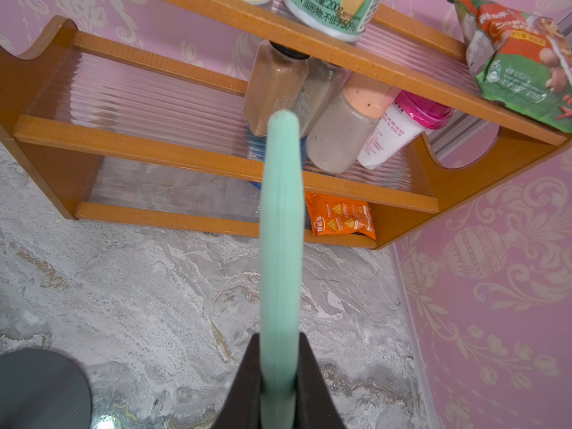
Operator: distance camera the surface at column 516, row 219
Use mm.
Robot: 369 mm
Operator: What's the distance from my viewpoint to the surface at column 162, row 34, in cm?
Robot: 31.6 cm
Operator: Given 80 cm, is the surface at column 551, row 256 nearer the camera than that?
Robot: yep
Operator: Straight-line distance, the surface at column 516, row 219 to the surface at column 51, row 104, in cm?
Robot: 58.2 cm
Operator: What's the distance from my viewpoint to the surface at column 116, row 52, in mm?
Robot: 257 mm
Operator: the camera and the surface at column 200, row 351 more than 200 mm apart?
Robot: yep
